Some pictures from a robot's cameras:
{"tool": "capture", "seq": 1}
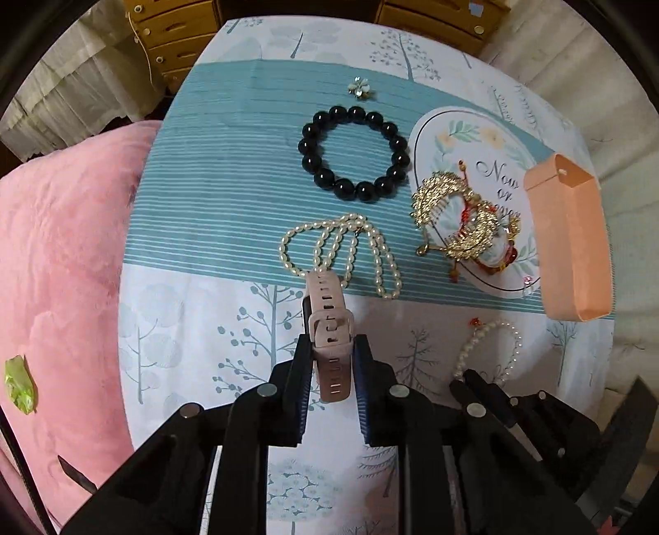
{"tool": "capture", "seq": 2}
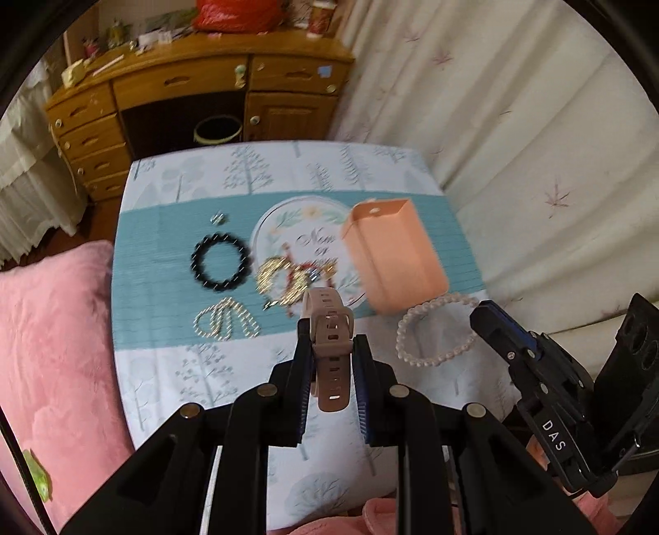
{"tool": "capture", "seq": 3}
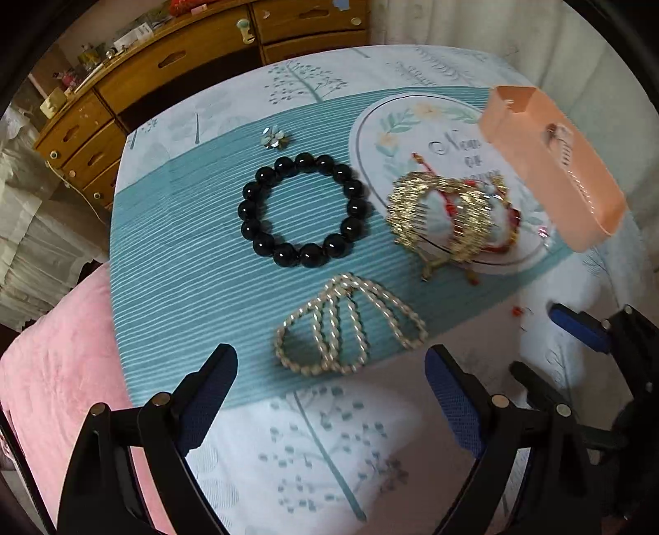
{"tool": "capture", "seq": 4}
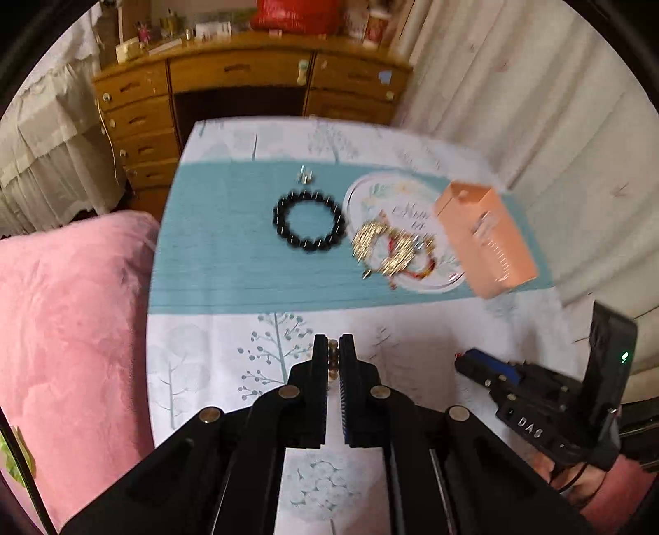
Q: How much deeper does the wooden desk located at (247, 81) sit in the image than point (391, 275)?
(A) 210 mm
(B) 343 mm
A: (B)
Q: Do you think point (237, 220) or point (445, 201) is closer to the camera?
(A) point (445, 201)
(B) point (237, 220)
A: (B)
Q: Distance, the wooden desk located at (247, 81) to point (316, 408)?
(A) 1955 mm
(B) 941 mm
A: (B)
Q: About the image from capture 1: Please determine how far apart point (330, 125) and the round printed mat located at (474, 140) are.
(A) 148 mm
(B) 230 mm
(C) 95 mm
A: (A)
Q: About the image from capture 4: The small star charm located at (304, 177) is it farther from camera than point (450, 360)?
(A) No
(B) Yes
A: (B)
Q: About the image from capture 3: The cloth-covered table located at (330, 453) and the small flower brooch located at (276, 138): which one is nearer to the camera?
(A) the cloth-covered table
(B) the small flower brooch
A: (A)
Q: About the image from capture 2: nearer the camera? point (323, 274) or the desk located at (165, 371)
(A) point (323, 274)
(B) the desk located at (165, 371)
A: (B)
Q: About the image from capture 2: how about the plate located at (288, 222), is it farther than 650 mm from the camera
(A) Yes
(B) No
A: (B)
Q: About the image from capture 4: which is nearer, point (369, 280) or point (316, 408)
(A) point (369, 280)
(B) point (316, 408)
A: (B)
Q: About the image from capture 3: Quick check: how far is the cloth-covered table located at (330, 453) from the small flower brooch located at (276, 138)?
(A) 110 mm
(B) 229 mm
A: (B)
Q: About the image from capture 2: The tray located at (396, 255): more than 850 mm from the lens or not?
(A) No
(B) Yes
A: (A)
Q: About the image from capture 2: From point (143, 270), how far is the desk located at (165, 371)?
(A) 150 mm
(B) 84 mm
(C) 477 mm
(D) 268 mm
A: (A)
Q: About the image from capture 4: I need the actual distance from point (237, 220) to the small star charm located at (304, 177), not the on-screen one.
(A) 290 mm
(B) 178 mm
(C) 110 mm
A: (C)
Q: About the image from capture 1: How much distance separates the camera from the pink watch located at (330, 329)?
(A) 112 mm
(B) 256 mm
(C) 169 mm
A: (A)
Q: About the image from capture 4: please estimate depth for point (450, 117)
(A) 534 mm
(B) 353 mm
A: (A)
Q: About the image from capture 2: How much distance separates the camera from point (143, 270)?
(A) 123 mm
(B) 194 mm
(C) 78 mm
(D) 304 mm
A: (D)
